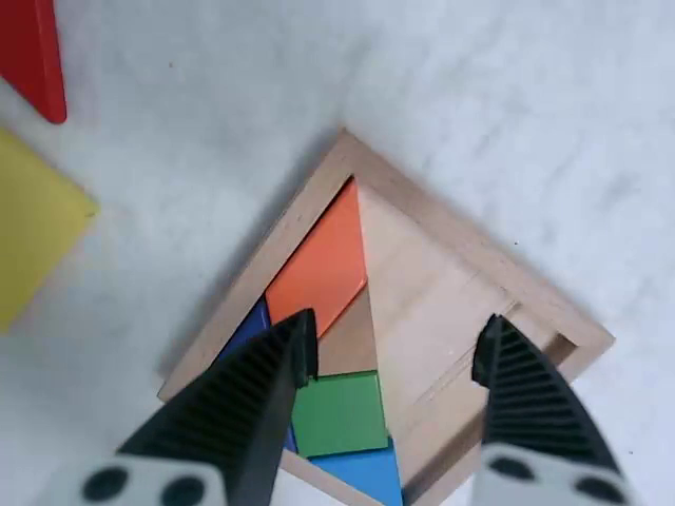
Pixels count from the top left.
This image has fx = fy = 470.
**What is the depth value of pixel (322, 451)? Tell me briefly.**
Roughly 199 mm.

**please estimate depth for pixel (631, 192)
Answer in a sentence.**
I'd say 157 mm.

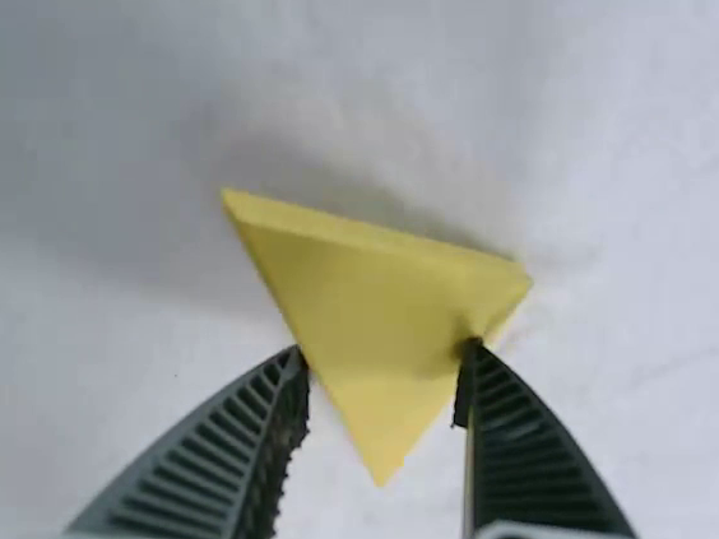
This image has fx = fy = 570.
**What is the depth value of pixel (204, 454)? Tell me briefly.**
Roughly 91 mm.

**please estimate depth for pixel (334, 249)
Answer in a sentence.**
I'd say 115 mm.

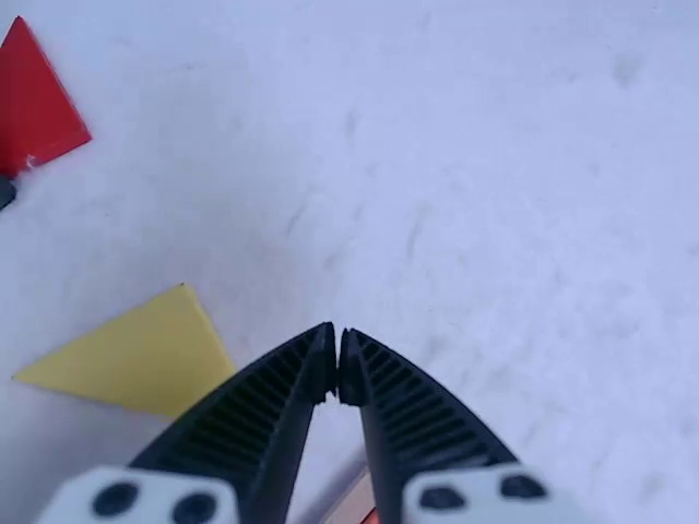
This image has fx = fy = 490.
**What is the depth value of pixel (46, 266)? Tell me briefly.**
Roughly 194 mm.

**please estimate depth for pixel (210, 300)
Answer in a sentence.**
I'd say 196 mm.

